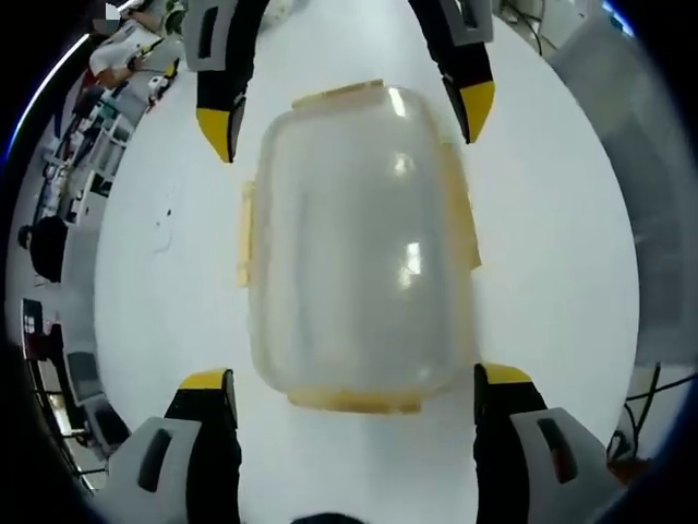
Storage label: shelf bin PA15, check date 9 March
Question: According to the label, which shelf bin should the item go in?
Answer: The item should go in shelf bin PA15.

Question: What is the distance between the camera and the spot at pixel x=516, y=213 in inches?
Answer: Approximately 5.9 inches

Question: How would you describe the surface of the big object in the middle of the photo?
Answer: It is smooth, cloudy and translucent, with a few shiny highlights.

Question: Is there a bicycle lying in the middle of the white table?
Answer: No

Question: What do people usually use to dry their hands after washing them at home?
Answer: A towel

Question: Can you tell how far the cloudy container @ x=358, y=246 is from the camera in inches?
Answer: Approximately 6.8 inches

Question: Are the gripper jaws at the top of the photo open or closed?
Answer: Open

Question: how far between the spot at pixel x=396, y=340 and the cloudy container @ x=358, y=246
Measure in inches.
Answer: Approximately 2.9 inches

